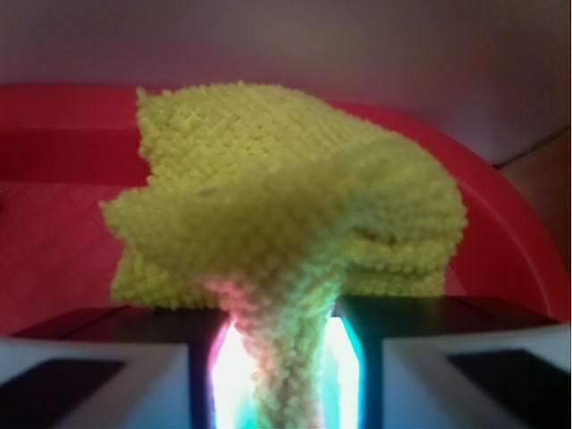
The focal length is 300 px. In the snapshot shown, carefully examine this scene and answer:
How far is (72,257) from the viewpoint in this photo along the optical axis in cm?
7.0

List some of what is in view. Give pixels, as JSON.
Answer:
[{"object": "cloth", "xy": [286, 241]}]

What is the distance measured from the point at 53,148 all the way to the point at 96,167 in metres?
0.010

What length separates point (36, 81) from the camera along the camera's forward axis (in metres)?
0.068

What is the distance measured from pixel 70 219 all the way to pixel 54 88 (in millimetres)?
32

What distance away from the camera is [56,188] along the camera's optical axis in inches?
2.87

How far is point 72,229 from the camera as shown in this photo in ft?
0.233

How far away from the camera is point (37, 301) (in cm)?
6.6

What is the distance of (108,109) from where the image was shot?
0.065m

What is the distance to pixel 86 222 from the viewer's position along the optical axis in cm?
7.2

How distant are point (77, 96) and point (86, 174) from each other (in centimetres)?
1.9

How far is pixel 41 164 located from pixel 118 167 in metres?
0.020

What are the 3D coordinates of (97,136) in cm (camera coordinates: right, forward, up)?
(-4.0, 6.5, 1.9)

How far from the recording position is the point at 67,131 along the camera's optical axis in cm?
6.4

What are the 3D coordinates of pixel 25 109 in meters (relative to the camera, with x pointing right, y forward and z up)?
(-0.058, 0.063, 0.026)
